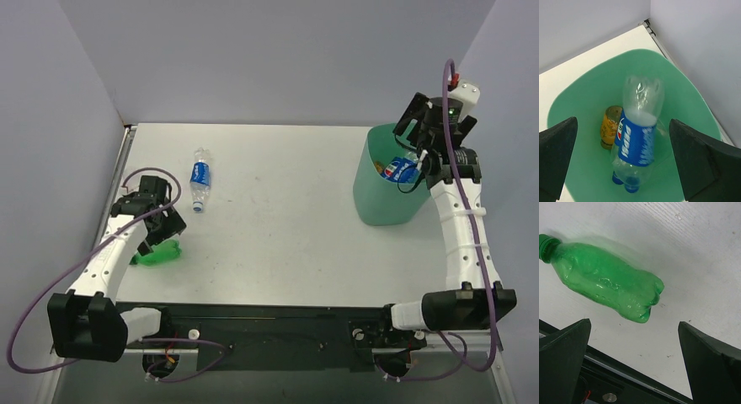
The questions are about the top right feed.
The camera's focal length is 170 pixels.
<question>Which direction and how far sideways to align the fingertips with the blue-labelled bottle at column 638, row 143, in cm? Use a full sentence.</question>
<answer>The lateral shift required before the jaws line up with the blue-labelled bottle at column 638, row 143 is 2.4 cm right.</answer>
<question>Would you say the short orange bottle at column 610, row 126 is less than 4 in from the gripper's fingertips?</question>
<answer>No</answer>
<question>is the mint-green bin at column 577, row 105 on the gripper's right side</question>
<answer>No</answer>
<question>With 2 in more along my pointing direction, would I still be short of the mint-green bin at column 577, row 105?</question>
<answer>Yes</answer>
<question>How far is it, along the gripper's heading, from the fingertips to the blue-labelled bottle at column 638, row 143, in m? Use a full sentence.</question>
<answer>Counting only the direction the gripper points, the blue-labelled bottle at column 638, row 143 is ahead of the jaw tips by 0.046 m.</answer>
